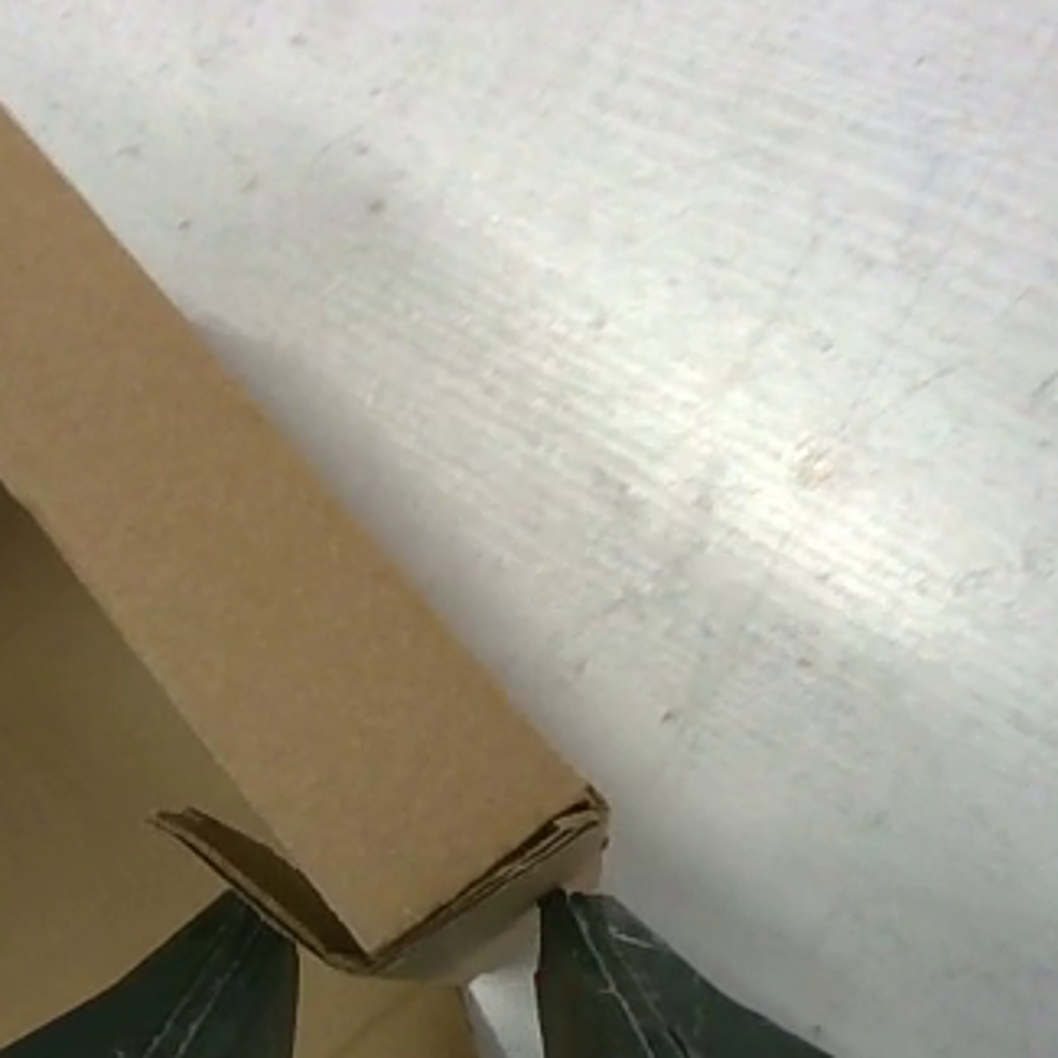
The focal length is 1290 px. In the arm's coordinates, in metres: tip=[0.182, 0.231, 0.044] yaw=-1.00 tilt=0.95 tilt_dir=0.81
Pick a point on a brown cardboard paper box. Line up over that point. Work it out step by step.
Brown cardboard paper box: at (43, 607)
Spot straight below the gripper: (498, 845)
Offset right in the picture ≈ -0.076 m
Offset up in the picture ≈ 0.038 m
Picture right, in the arm's axes = (cos(yaw), sin(yaw)) = (cos(-1.00), sin(-1.00)) = (0.540, -0.841)
Picture up, in the arm's axes = (-sin(yaw), cos(yaw)) = (0.841, 0.540)
Move = offset right · picture right + offset up · picture up = -0.076 · (0.540, -0.841) + 0.038 · (0.841, 0.540) = (-0.009, 0.084) m
New position = tip + move = (0.182, 0.231) + (-0.009, 0.084) = (0.173, 0.315) m
Length of the move = √((-0.009)² + 0.084²) = 0.084 m
Lined up to begin with (within 0.02 m)? 0.084 ≥ 0.02, so no
